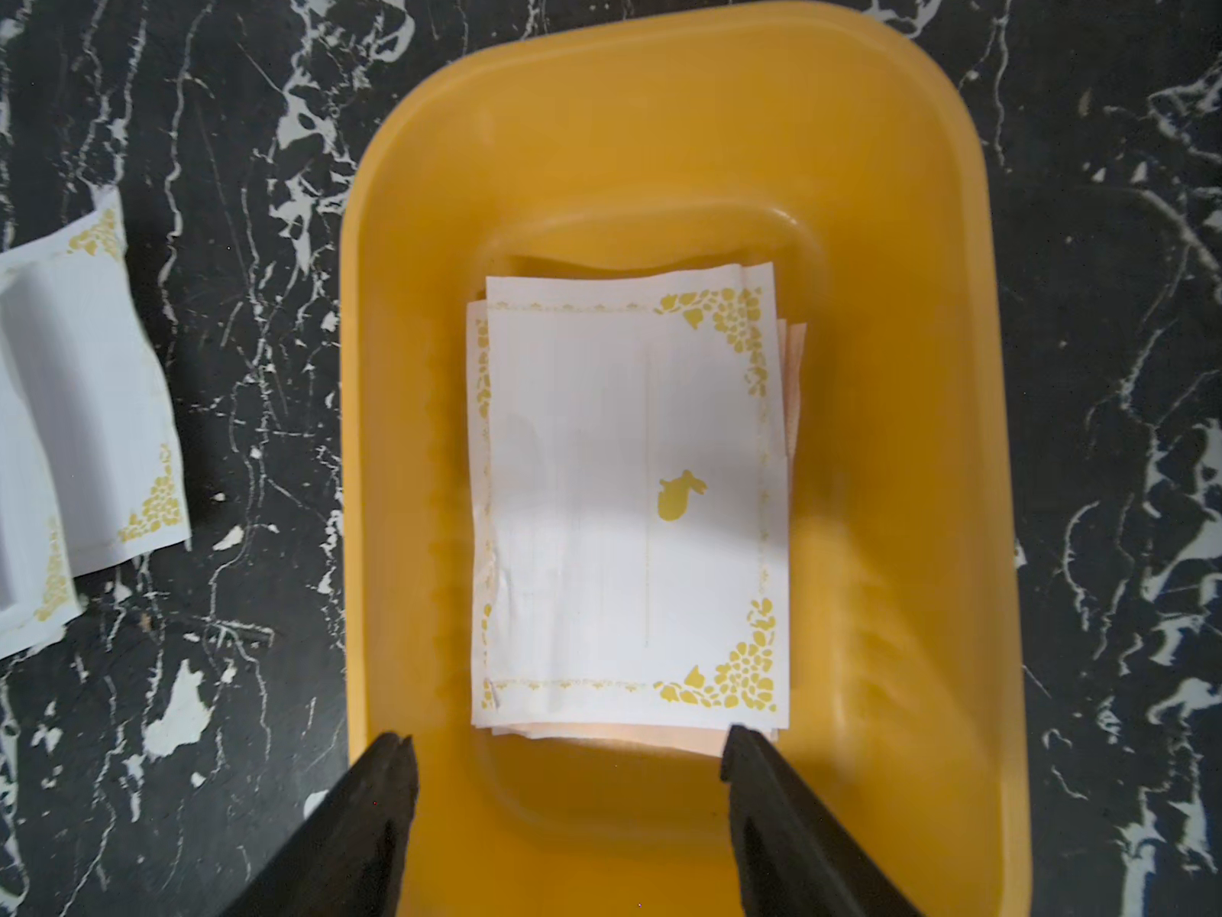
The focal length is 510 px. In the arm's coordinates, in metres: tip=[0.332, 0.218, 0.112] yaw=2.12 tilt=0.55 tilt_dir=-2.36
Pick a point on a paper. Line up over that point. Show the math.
Paper: at (622, 509)
Where the gripper would land: (606, 644)
Offset right in the picture ≈ 0.005 m
Offset up in the picture ≈ 0.043 m
Picture right, in the arm's axes = (cos(yaw), sin(yaw)) = (cos(2.12), sin(2.12)) = (-0.522, 0.853)
Picture up, in the arm's axes = (-sin(yaw), cos(yaw)) = (-0.853, -0.522)
Move = offset right * picture right + offset up * picture up = 0.005 * (-0.522, 0.853) + 0.043 * (-0.853, -0.522) = (-0.039, -0.018) m
Goal = tip + move = (0.332, 0.218) + (-0.039, -0.018) = (0.293, 0.200) m
Length of the move = sqrt((-0.039)^2 + (-0.018)^2) = 0.043 m
Lined up before moving (within 0.02 m)? 0.043 >= 0.02, so no
